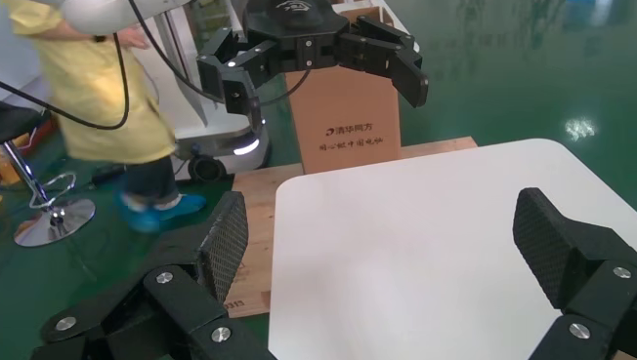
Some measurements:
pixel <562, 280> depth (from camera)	4.4 inches
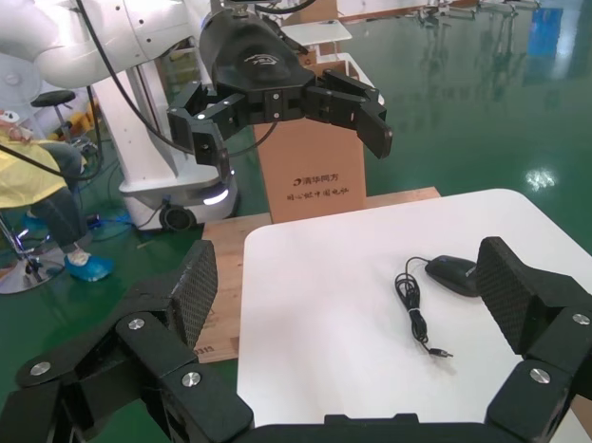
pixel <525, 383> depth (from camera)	2.9 inches
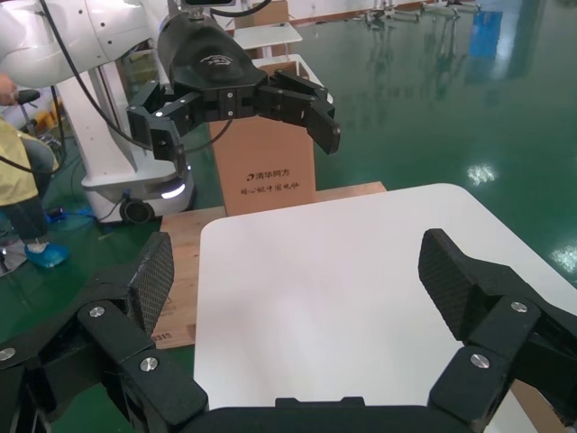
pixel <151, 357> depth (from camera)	3.2 inches
